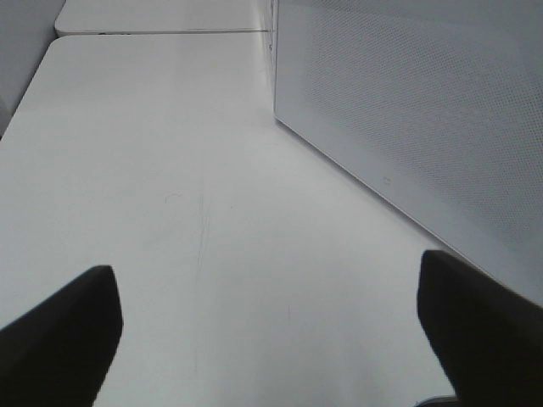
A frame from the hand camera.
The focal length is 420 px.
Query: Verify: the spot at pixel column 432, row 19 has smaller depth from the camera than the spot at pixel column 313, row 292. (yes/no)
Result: yes
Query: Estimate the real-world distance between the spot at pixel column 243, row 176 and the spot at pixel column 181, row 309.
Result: ~6.6 inches
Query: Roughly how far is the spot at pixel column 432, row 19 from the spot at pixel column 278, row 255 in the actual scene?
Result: ~9.6 inches
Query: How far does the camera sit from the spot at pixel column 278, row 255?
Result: ~16.2 inches
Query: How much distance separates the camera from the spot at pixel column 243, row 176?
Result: ~19.0 inches
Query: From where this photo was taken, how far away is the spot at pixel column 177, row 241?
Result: ~16.6 inches
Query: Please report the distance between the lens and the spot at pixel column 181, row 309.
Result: ~14.7 inches
